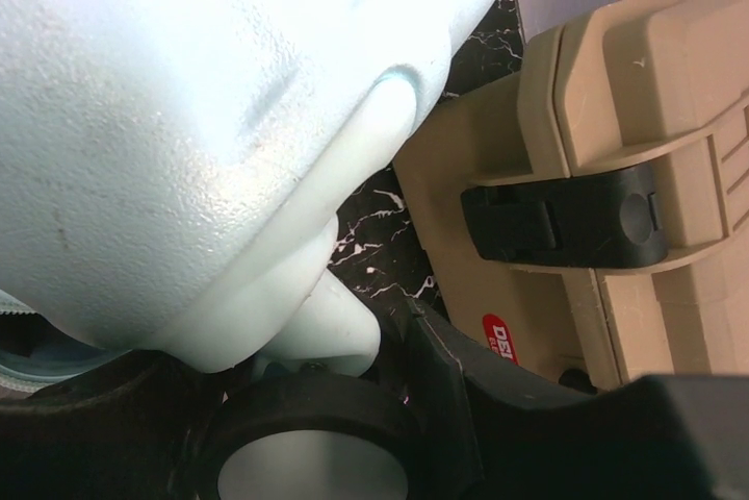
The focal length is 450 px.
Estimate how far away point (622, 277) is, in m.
0.237
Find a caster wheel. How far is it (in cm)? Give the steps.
Position in the image: (311, 438)
Edge pixels: (204, 435), (419, 435)
Size in the image = 419 - 204 = 215 px
True size ≈ 4.8 cm
Distance from the camera = focal length * true size / size in the image = 450 * 4.8 / 215 = 10.0 cm
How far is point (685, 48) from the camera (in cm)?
19.9
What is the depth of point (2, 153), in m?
0.064
